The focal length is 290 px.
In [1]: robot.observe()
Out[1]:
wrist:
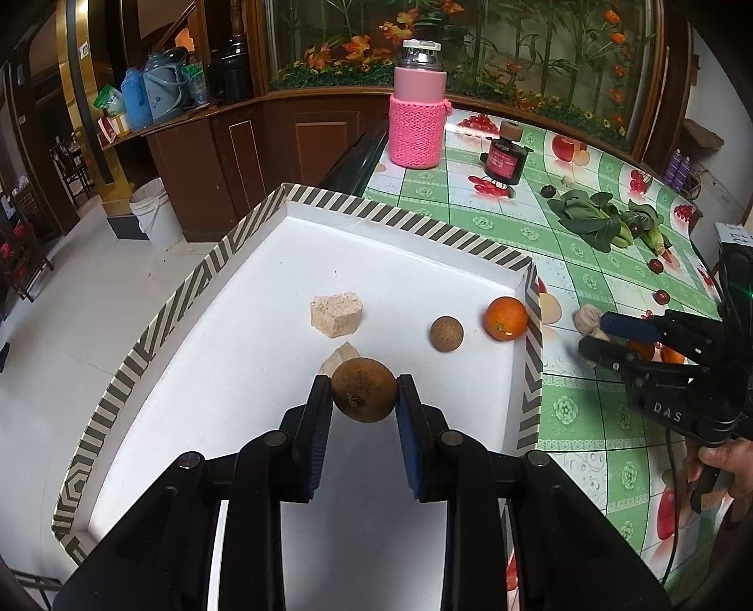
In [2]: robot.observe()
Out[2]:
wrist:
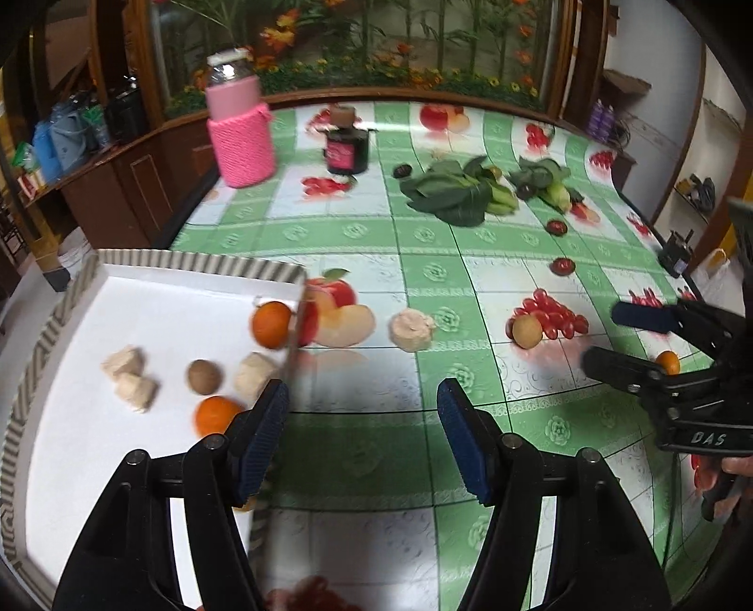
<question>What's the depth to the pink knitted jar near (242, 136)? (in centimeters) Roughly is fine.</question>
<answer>28 cm.</answer>
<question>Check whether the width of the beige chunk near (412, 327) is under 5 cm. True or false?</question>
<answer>true</answer>
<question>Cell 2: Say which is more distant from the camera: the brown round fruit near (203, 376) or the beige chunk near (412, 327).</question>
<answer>The beige chunk is further away.</answer>
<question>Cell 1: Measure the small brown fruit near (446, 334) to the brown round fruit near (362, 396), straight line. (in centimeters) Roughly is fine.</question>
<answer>I'd say 9 cm.</answer>
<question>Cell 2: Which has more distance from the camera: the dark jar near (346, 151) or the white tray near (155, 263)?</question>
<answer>Farther: the dark jar</answer>
